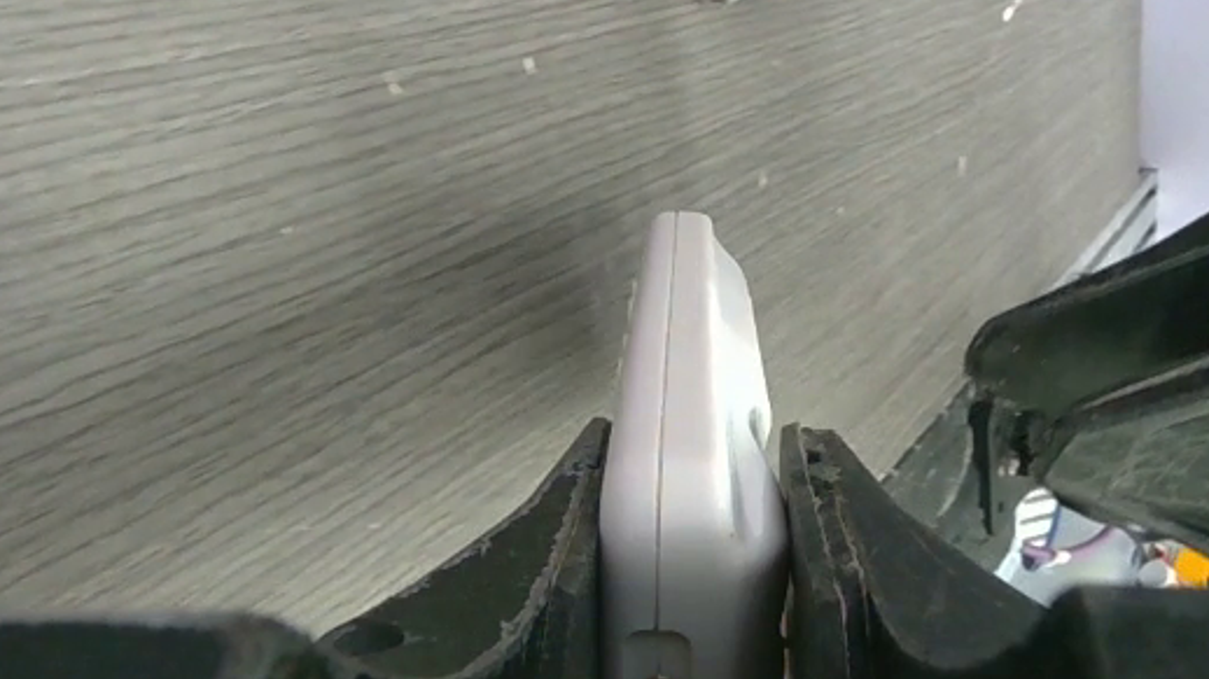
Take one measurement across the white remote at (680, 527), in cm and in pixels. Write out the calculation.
True size ≈ 2.0 cm
Edge pixels: (600, 527), (785, 527)
Size in the image = 785 - 600 = 185 px
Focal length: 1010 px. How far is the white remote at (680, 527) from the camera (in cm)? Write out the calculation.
Depth = focal length · true size / size in the image = 1010 · 2.0 / 185 = 10.9 cm
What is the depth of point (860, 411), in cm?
35.3
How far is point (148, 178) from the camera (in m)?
0.143
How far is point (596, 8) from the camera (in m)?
0.220
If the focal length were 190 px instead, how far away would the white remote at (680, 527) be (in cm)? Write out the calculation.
Depth = focal length · true size / size in the image = 190 · 2.0 / 185 = 2.1 cm
